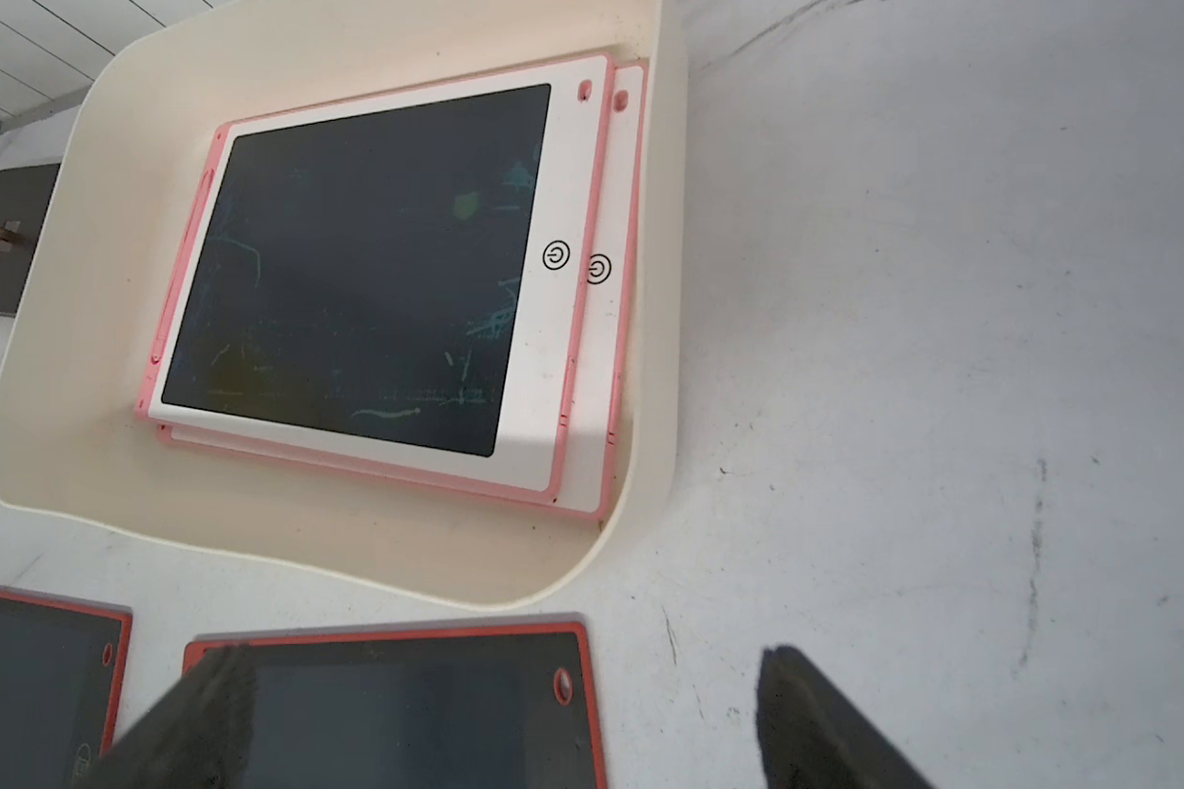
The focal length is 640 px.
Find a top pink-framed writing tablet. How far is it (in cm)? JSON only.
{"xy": [371, 313], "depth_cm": 31.8}
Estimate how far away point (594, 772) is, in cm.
22.4
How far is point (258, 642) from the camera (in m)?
0.31
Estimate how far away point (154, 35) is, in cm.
37.4
